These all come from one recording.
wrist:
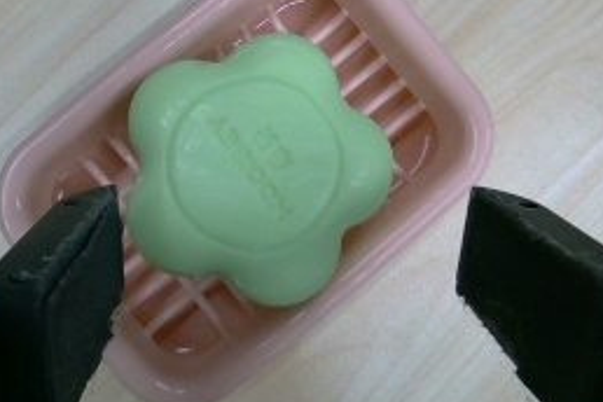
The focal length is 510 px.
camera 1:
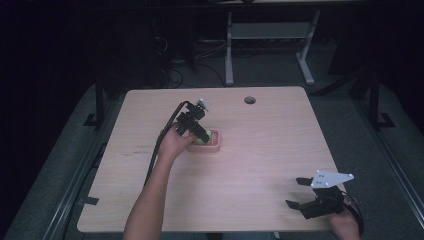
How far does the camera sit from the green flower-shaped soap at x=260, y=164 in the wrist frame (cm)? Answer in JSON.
{"estimate_cm": 11.3}

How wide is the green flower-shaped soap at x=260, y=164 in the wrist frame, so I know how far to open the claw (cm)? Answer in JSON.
{"estimate_cm": 6.2}

